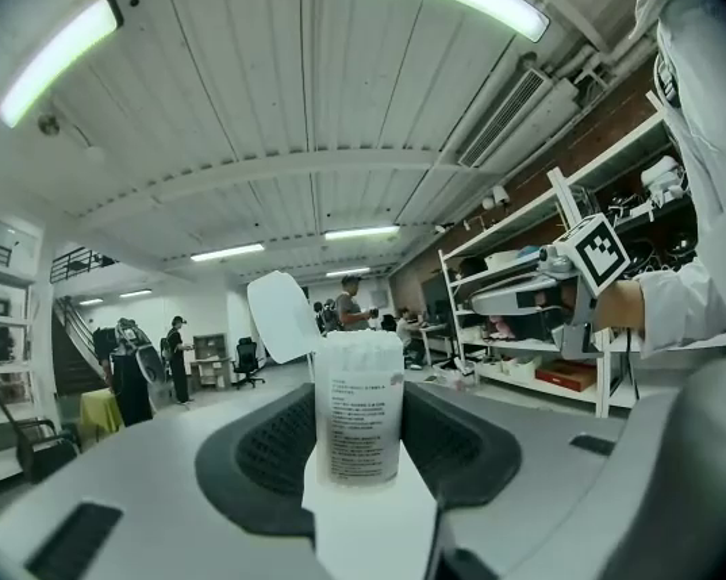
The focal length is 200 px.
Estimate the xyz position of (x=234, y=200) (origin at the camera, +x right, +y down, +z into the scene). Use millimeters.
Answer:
(-1749, -1216, 2388)

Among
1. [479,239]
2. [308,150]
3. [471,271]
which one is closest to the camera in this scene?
[308,150]

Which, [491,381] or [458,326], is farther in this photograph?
[458,326]

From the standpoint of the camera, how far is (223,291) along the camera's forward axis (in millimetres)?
4555

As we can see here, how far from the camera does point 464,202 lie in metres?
3.43

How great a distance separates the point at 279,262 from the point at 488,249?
4807 millimetres

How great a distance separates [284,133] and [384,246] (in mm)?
4141

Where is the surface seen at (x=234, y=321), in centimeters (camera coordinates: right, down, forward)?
(-336.0, 83.4, 483.9)

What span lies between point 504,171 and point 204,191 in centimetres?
389.7

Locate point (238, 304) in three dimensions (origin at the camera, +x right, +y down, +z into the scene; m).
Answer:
(-3.473, 0.432, 5.215)

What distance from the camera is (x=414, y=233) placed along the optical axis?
4662 mm

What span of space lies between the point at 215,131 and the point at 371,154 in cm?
159.1

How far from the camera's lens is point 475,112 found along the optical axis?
160.5cm

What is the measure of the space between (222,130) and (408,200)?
9.226ft

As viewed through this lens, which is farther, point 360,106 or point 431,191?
point 431,191

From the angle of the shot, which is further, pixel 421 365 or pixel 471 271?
pixel 421 365

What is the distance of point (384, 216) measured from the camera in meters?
3.81

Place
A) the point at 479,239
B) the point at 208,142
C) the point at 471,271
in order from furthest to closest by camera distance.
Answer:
the point at 471,271, the point at 479,239, the point at 208,142

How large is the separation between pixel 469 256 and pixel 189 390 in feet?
20.93

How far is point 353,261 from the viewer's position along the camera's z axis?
5998 mm

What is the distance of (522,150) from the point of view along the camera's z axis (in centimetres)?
179.5

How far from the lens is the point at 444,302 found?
3962 mm

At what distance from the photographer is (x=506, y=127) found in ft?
4.85
